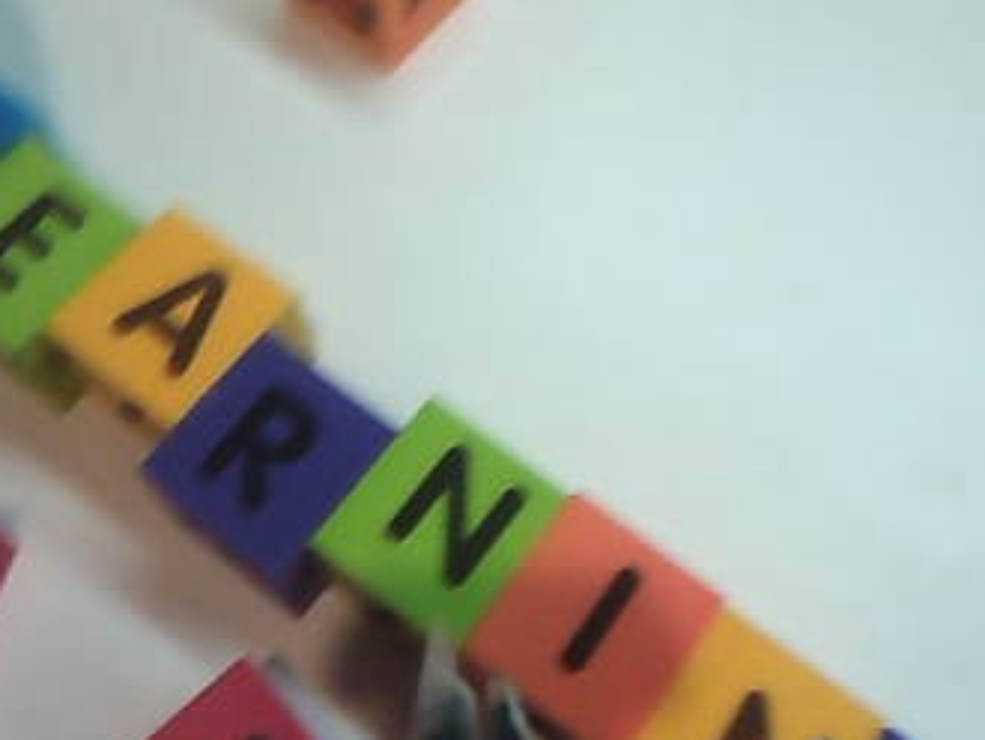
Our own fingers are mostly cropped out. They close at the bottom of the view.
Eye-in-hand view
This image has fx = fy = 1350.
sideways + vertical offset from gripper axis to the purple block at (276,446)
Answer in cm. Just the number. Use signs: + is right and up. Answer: -8.5, -17.0
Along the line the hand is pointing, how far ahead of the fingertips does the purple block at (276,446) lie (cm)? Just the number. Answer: 21.9
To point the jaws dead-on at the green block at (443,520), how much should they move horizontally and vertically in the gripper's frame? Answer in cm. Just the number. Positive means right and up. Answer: -3.8, -18.2
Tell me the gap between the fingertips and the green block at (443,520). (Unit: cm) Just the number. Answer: 27.7
